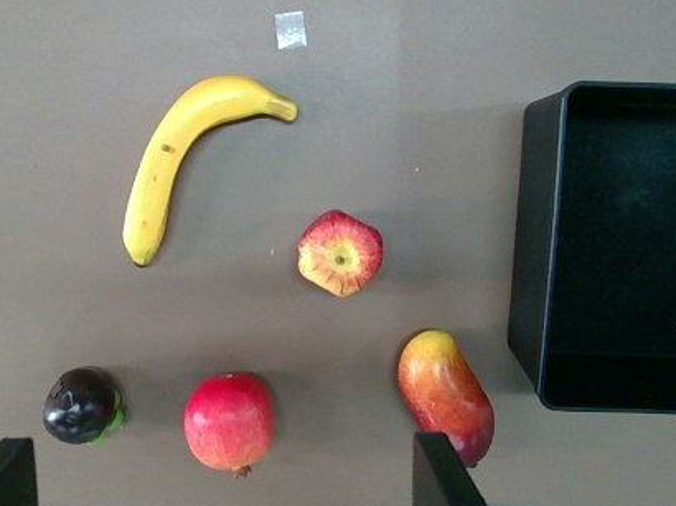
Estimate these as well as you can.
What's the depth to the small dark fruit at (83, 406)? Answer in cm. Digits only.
53.3

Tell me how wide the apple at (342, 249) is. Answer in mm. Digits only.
63

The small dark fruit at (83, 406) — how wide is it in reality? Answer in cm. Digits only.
6.4

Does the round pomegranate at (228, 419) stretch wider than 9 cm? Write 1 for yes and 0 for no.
0

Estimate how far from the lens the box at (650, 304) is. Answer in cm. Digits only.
55.5

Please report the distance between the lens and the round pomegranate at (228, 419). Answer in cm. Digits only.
51.6

